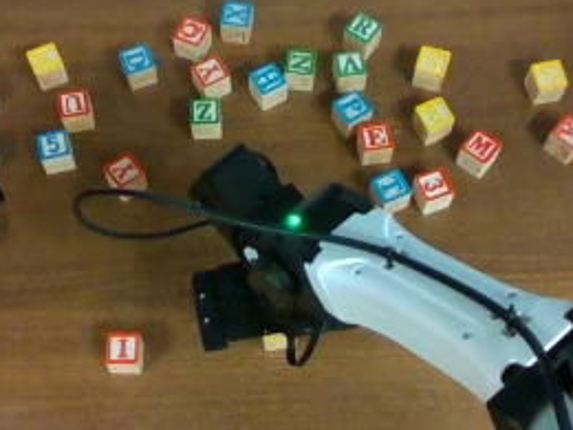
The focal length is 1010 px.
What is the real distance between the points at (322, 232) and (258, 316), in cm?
19.7
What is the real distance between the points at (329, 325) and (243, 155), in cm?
17.9
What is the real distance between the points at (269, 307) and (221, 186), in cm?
11.7
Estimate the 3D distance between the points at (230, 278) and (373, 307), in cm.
23.9
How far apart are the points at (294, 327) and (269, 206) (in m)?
0.143
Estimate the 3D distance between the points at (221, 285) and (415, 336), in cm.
27.2
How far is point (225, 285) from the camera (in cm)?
81.8
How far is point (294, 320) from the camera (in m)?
0.791
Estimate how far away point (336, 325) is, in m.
0.826
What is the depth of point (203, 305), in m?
0.832
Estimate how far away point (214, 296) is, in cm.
83.5
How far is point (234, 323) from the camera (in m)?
0.810
